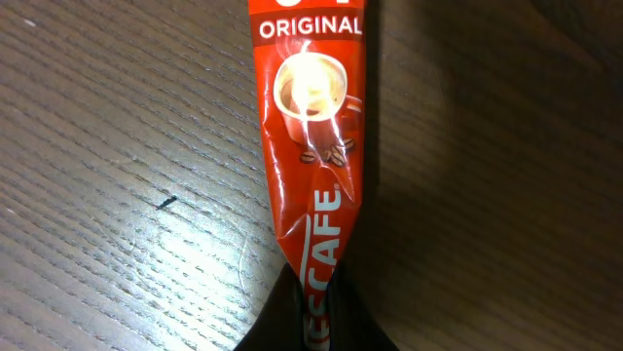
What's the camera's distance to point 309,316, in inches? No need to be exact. Estimated at 3in.
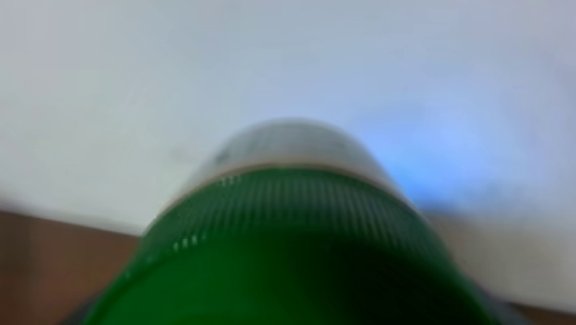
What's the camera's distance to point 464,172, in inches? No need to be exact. Estimated at 14in.
